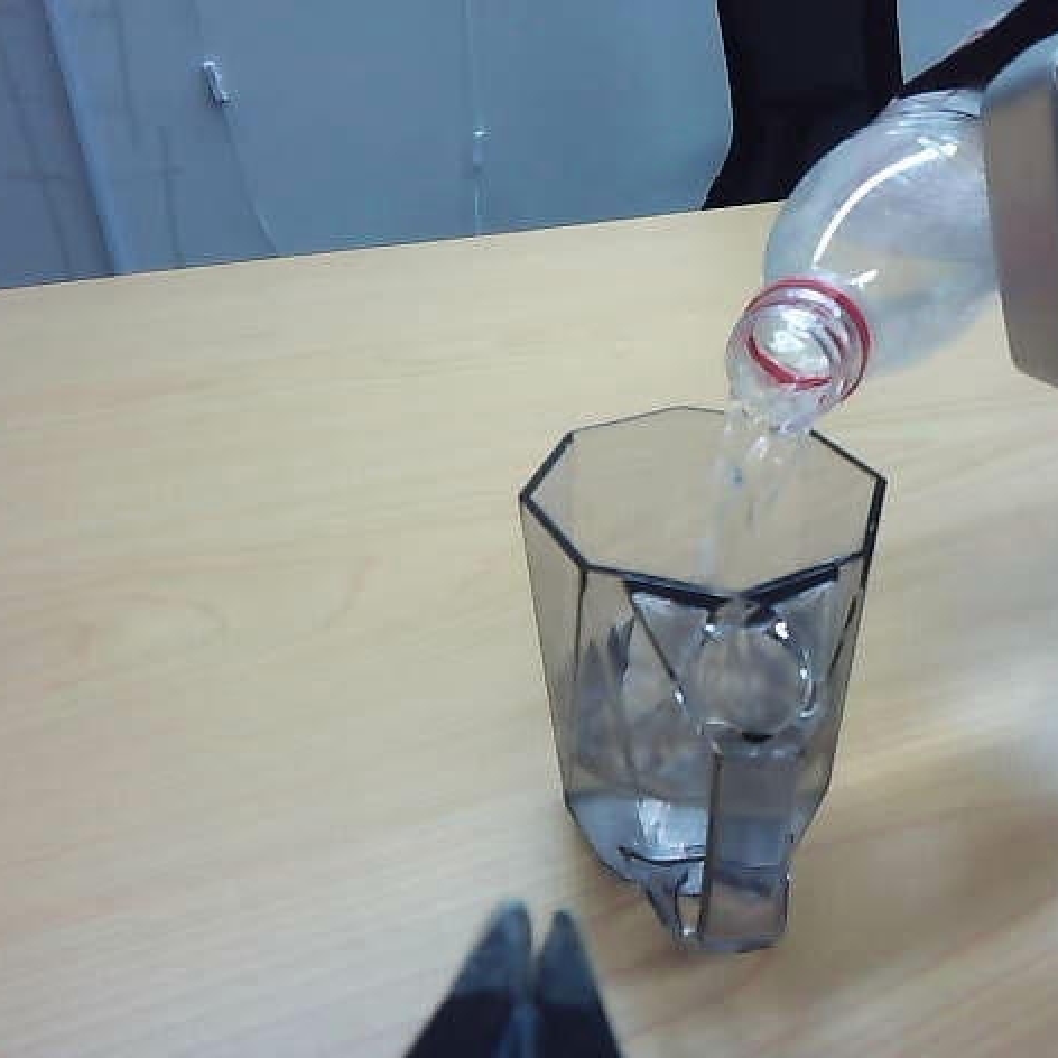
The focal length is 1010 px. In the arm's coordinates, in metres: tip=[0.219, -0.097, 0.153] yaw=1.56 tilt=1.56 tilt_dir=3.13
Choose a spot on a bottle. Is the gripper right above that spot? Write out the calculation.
Bottle: pixel (877, 247)
Spot straight below the gripper: below the picture
Offset right in the picture ≈ 0.066 m
Offset up in the picture ≈ 0.185 m
Picture right, in the arm's axes = (cos(yaw), sin(yaw)) = (cos(1.56), sin(1.56)) = (0.011, 1.000)
Picture up, in the arm's axes = (-sin(yaw), cos(yaw)) = (-1.000, 0.011)
Move = offset right × picture right + offset up × picture up = 0.066 × (0.011, 1.000) + 0.185 × (-1.000, 0.011) = (-0.184, 0.068) m
New position = tip + move = (0.219, -0.097) + (-0.184, 0.068) = (0.035, -0.029) m
Length of the move = √((-0.184)² + 0.068²) = 0.196 m
Lined up (within 0.02 m)? 0.196 ≥ 0.02, so no
